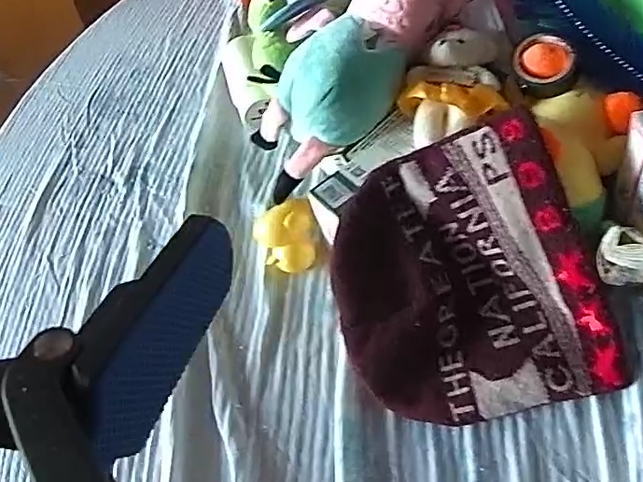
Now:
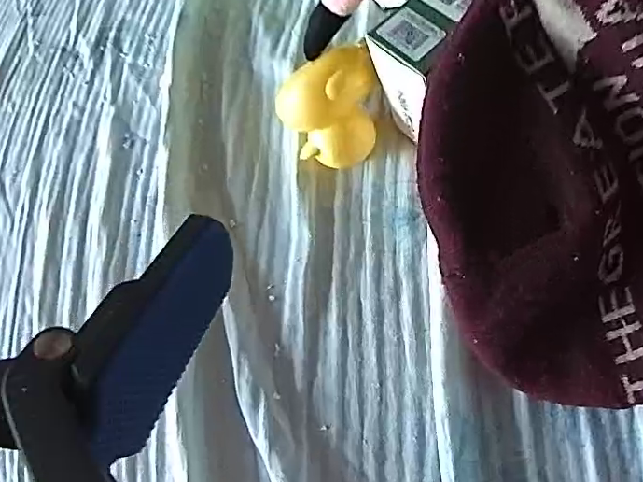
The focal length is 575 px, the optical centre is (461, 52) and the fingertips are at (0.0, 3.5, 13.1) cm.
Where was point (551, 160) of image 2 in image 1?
[407, 269]
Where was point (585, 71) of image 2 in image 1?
[432, 219]
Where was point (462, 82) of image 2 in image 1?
[356, 222]
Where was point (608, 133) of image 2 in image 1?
[446, 256]
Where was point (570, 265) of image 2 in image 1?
[413, 328]
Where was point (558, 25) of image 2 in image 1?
[415, 192]
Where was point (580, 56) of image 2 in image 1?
[428, 210]
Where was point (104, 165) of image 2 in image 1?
[133, 259]
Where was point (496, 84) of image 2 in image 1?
[377, 224]
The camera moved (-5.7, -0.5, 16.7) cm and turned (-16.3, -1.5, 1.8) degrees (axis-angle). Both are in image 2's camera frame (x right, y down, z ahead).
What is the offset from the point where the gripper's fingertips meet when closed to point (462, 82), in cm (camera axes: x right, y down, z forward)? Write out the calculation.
In image 1: (356, 222)
Lens distortion: too large to triangulate
Estimated depth ≈ 21.4 cm
Right of the camera = (x − centre x) × depth ÷ focal length = (462 − 461) × 21.4 ÷ 575 = 0.0 cm
Down from the camera = (y − centre y) × depth ÷ focal length = (82 − 52) × 21.4 ÷ 575 = 1.1 cm
Offset = (right, down, depth) − fingertips = (0.0, 1.1, 21.4) − (0.0, 3.5, 13.1) = (0.0, -2.4, 8.3) cm
Would closing now pinch that exact spot? no
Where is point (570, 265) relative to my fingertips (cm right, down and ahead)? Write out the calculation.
In image 1: (413, 328)
Lens distortion: too large to triangulate
Estimated depth ≈ 20.6 cm
Right of the camera ≈ 4.1 cm
Down from the camera ≈ 8.1 cm
Offset = (right, down, depth) − fingertips = (4.1, 8.1, 20.6) − (0.0, 3.5, 13.1) = (4.1, 4.6, 7.5) cm
Would closing now pinch that exact spot? no
